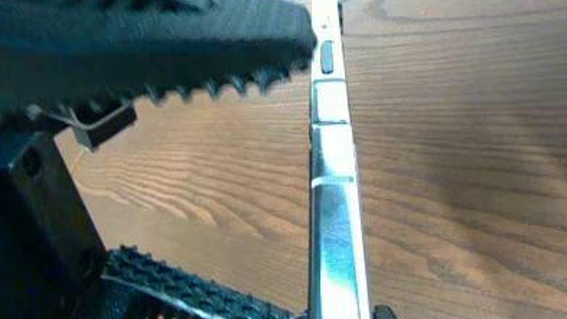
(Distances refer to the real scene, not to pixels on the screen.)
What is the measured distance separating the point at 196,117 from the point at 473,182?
1.366 feet

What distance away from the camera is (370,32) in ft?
1.470

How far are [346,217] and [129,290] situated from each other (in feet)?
0.326

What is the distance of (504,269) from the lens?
24.2 centimetres

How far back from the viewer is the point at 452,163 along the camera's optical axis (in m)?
0.303

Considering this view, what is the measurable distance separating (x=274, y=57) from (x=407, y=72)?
1.083ft

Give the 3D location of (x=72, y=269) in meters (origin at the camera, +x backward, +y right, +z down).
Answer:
(-0.144, -0.062, 0.033)

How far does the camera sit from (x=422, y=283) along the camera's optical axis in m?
0.273

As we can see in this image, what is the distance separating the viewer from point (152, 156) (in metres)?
0.663

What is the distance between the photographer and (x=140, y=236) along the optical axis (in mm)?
566

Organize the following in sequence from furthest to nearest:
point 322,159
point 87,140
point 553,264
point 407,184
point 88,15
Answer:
point 407,184, point 553,264, point 87,140, point 322,159, point 88,15

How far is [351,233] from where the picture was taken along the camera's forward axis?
75 millimetres

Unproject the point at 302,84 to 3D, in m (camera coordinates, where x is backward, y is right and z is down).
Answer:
(-0.486, 0.021, -0.077)

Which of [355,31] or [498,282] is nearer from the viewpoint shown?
[498,282]

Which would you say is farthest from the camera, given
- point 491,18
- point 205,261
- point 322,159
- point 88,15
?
point 205,261

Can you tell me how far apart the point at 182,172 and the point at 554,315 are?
0.445 metres

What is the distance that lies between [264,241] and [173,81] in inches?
13.34

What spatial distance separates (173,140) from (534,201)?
1.595 feet

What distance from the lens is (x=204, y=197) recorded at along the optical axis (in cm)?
50.8

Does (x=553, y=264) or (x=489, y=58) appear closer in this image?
(x=553, y=264)

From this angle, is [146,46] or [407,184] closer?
[146,46]

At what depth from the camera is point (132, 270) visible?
156 mm

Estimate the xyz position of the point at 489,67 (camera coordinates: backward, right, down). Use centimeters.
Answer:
(-32.2, 14.7, -6.6)
